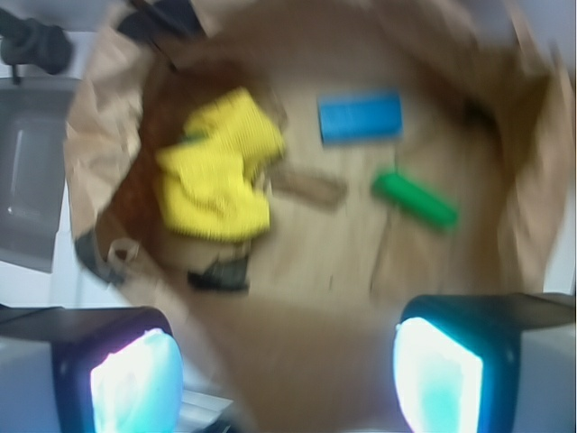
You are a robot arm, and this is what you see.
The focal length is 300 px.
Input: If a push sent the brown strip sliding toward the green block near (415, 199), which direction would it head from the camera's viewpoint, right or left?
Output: right
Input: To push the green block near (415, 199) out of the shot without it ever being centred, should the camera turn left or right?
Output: left
